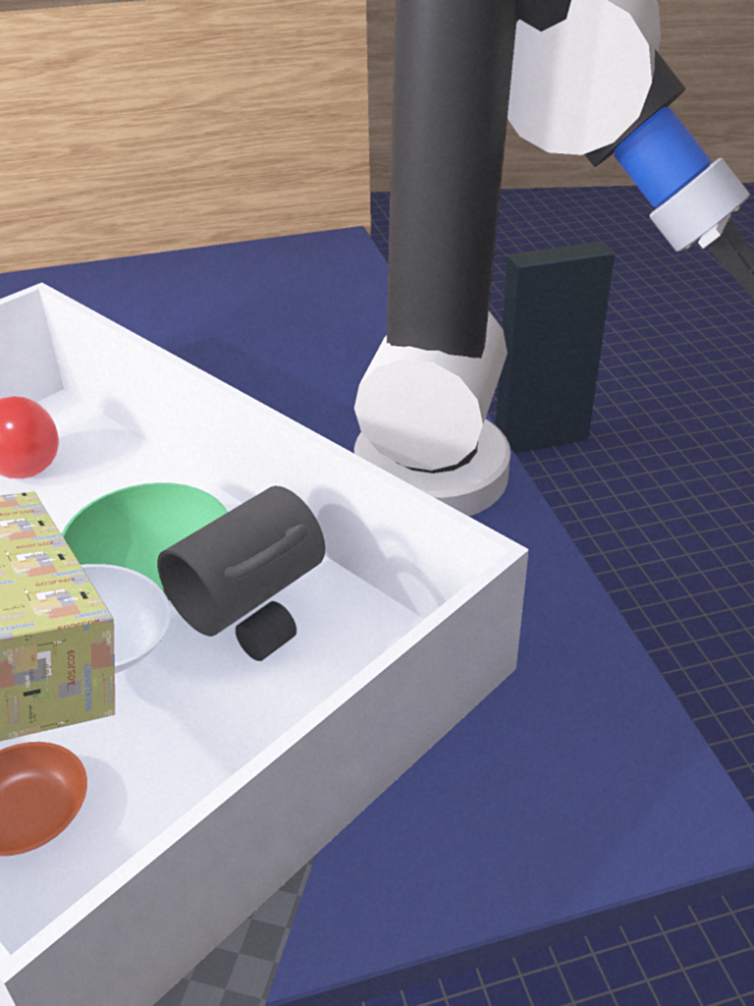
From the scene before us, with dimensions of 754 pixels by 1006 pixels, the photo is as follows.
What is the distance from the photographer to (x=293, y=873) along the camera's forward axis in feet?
2.055

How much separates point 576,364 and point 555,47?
1361 millimetres

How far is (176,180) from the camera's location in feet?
4.213

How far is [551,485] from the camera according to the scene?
2.045m

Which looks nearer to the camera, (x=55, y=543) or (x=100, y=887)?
(x=100, y=887)

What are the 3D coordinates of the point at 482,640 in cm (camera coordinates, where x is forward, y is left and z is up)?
(68.9, -7.2, -9.4)

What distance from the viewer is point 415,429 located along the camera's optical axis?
0.843 metres

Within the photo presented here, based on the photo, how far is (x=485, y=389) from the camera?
0.833m

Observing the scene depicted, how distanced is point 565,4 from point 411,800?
545mm

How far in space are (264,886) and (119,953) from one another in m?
0.109

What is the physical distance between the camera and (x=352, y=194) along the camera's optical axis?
4.464 feet

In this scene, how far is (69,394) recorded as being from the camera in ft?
3.477

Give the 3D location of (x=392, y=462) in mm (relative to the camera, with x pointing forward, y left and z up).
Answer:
(904, -14, 37)

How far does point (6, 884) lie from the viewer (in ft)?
2.042

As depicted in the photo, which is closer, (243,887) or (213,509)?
(243,887)

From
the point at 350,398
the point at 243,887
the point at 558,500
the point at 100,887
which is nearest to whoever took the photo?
the point at 100,887

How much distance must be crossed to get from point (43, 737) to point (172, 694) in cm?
9.3

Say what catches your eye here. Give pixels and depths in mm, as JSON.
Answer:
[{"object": "mug", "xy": [240, 561], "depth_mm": 722}]
